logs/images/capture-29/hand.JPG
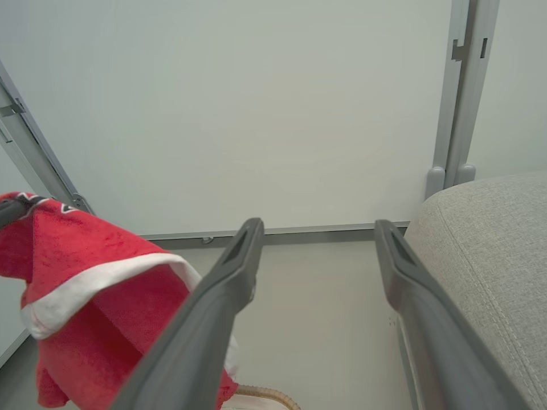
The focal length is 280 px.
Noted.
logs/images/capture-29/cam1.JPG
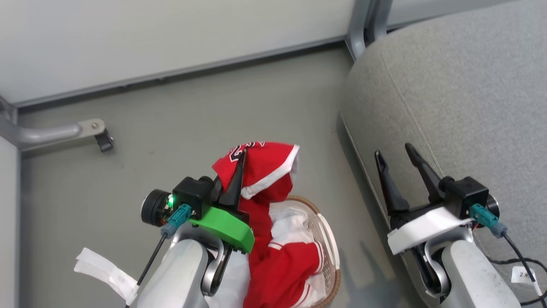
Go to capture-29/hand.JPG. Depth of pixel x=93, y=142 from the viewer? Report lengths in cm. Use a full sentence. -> Along the camera's viewing axis, pixel x=93, y=142 is 73.9 centimetres out.
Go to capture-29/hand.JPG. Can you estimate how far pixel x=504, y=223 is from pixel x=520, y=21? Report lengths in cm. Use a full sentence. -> Between pixel x=520, y=21 and pixel x=504, y=223, the distance is 39.1 centimetres.
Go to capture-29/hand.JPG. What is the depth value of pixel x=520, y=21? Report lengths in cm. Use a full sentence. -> The range from the camera to pixel x=520, y=21 is 40.9 centimetres.
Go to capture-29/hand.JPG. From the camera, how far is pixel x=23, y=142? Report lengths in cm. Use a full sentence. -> From where the picture was taken, pixel x=23, y=142 is about 73.5 centimetres away.
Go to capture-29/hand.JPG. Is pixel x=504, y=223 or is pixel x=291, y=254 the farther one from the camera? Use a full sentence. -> Checking pixel x=504, y=223 against pixel x=291, y=254, the farther from the camera turns out to be pixel x=291, y=254.
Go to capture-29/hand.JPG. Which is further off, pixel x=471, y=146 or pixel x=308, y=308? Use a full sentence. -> Comparing how far pixel x=471, y=146 and pixel x=308, y=308 are from the camera, the farther is pixel x=308, y=308.
